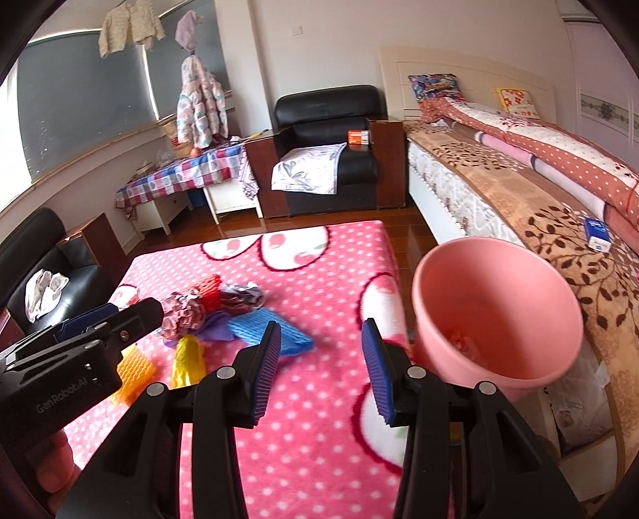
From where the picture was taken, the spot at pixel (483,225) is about 56.1 centimetres away.
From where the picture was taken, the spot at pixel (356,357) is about 23.0 centimetres away.
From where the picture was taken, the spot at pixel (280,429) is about 18.0 centimetres away.
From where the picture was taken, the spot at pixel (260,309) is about 28.9 centimetres away.
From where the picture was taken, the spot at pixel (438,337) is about 18.9 centimetres away.
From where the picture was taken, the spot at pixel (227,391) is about 6.9 centimetres away.
